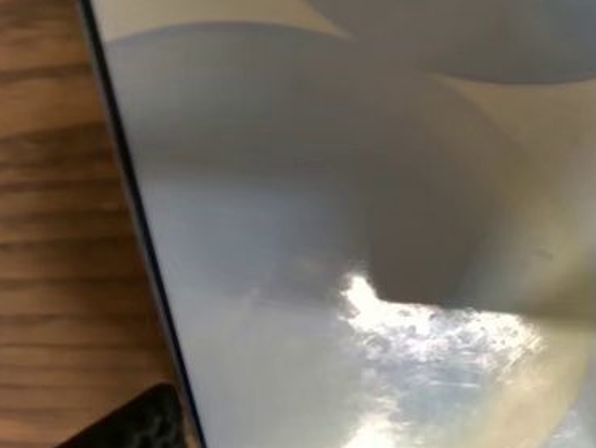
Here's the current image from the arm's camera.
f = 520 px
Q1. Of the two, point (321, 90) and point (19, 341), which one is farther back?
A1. Point (19, 341).

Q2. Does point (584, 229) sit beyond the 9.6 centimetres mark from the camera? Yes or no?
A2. No.

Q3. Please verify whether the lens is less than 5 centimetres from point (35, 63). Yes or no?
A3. No.

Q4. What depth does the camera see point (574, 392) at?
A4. 7.9 centimetres.

